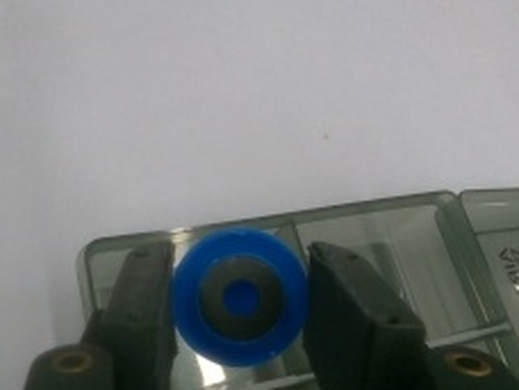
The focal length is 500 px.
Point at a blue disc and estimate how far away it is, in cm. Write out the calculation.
Location: (240, 242)
Edges: (240, 229), (240, 366)
Size in the image = 366 − 229 = 137 px
Actual size ≈ 2.4 cm
Depth = focal length × actual size ÷ size in the image = 500 × 2.4 ÷ 137 = 8.8 cm
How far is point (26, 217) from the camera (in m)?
0.18
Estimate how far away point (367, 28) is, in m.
0.26
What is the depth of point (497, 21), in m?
0.28
